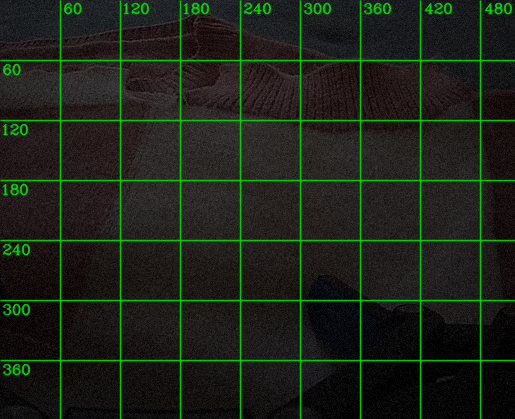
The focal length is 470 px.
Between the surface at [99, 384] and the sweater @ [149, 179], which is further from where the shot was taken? the sweater @ [149, 179]
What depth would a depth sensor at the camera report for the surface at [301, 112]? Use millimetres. 207 mm
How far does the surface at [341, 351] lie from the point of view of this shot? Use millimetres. 119 mm
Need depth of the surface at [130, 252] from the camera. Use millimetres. 155 mm
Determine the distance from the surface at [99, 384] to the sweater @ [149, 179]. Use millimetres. 78 mm
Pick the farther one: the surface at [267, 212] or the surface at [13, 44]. the surface at [13, 44]
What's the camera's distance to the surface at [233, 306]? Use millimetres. 147 mm
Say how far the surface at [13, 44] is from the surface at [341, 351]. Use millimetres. 312 mm
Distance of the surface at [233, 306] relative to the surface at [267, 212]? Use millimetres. 38 mm
